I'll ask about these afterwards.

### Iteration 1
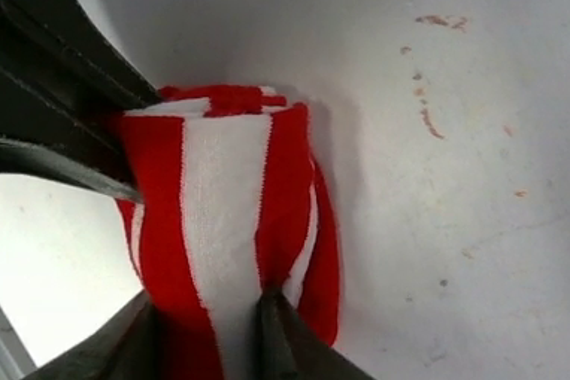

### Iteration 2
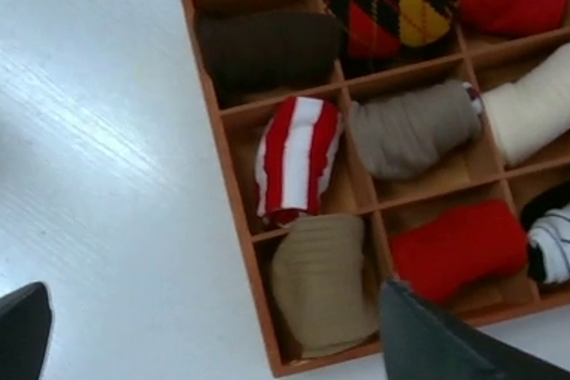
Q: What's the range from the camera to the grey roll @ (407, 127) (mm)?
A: approx. 376 mm
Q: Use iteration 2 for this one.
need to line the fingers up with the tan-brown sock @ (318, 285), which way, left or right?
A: right
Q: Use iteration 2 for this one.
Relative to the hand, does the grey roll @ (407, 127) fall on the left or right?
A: right
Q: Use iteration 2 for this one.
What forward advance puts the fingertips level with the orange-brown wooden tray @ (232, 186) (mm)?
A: approx. 182 mm
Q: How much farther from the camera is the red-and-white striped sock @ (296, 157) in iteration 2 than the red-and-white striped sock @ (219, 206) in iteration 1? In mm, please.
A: 259 mm
